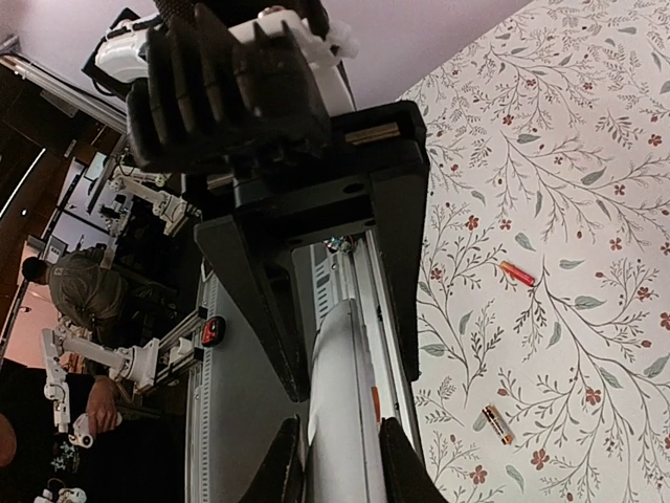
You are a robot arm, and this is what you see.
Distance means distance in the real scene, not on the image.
Query: What's the as-the-crow-flies distance from pixel x=434, y=330 to pixel x=605, y=189? Reply in plain English.
Result: It's about 25.1cm.
Query: Can you tell if pixel x=381, y=226 is closer to the camera than pixel x=605, y=189?
Result: yes
Query: Say how far pixel x=520, y=248 is from pixel x=381, y=226. Reply in plain English.
Result: Roughly 29.9cm.
Query: what is distance of pixel x=476, y=187 to the camera
Reply in plain English.
Result: 43.2cm, roughly.
Query: Out of pixel x=175, y=226 and pixel x=434, y=330, which is closer in? Reply in plain English.
Result: Pixel x=434, y=330 is closer to the camera.
Query: How far is it from pixel x=175, y=226 over to pixel x=476, y=187? Reply in plain English.
Result: Close to 124.7cm.
Query: Give me the depth of pixel x=520, y=248. Reply in plain English.
Result: That's 35.6cm.
